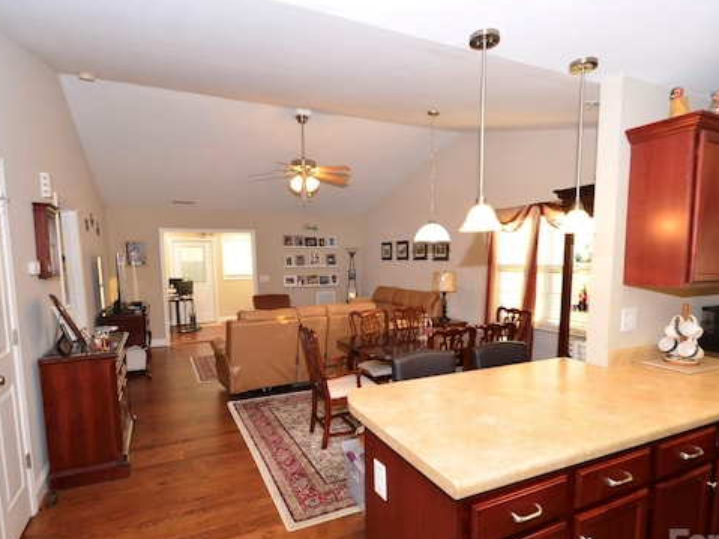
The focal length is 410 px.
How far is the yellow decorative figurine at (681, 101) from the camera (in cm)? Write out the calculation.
Edges: (679, 86), (679, 116)
Real size ≈ 15.2 cm
Size in the image = 116 − 86 = 30 px
Distance from the camera = focal length × real size / size in the image = 410 × 15.2 / 30 = 207.7 cm
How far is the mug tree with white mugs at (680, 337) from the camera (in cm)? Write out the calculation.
Edges: (683, 304), (683, 364)
Real size ≈ 33.9 cm
Size in the image = 364 − 304 = 60 px
Distance from the camera = focal length × real size / size in the image = 410 × 33.9 / 60 = 231.7 cm
